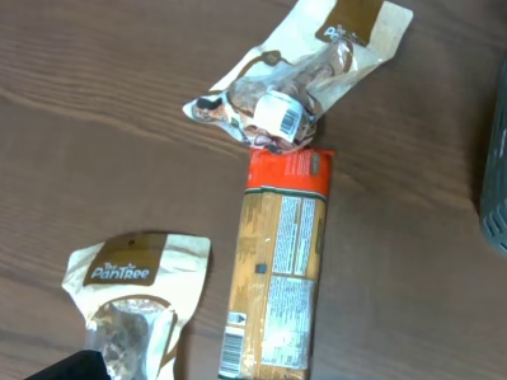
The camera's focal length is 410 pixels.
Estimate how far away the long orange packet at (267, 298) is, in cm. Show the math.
Real span ≈ 8.0 cm
Endpoints: (230, 294), (314, 303)
Apparent span = sqrt((314 - 230)^2 + (303 - 294)^2) = 84 px
Depth = focal length * real span / apparent span = 410 * 8.0 / 84 = 39.0 cm
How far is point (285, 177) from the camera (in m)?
0.403
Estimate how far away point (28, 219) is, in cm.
45.3
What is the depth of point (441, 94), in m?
0.451
